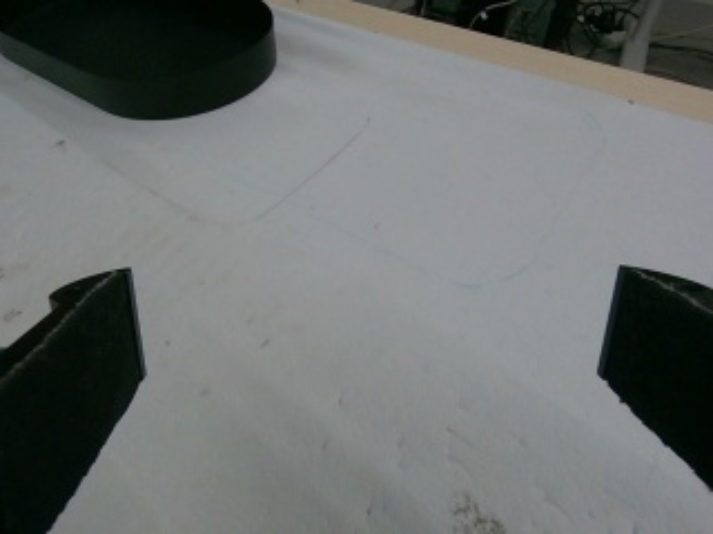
pixel [54, 45] depth estimate: 40 centimeters.
proximity winner pixel [524, 499] vs pixel [687, 70]: Pixel [524, 499].
which farther pixel [578, 310] vs pixel [547, 85]: Pixel [547, 85].
